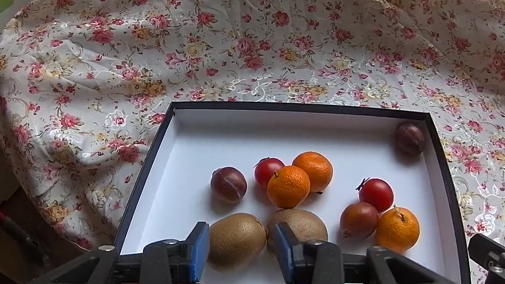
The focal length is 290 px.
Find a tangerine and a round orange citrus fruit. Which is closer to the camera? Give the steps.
Tangerine: pixel (398, 231), depth ≈ 22.0 cm
Round orange citrus fruit: pixel (290, 183), depth ≈ 24.6 cm
Depths: 22.0 < 24.6
Answer: tangerine
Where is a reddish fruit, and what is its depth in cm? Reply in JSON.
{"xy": [374, 190], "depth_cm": 25.0}
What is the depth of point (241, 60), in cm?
43.7
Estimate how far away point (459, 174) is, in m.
0.28
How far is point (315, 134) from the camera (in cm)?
33.4
